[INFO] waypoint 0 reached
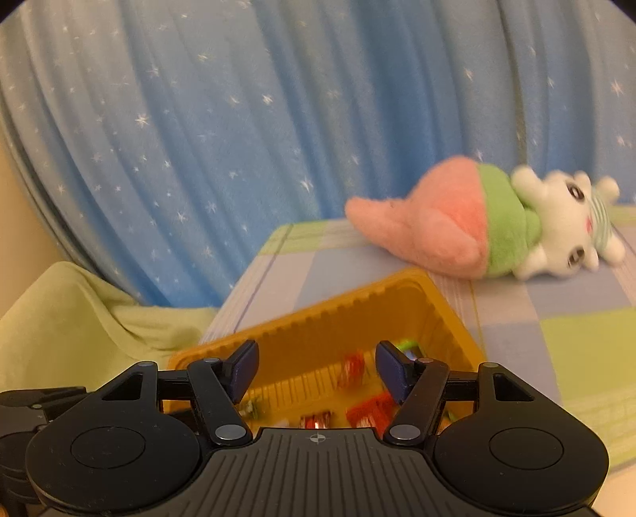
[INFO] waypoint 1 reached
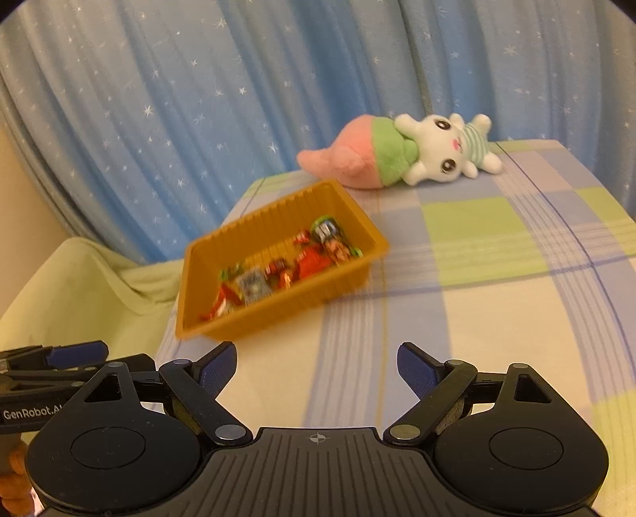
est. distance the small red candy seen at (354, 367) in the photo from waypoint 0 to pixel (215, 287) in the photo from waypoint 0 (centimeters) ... 65.7
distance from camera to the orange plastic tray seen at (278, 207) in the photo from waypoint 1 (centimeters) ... 47.4
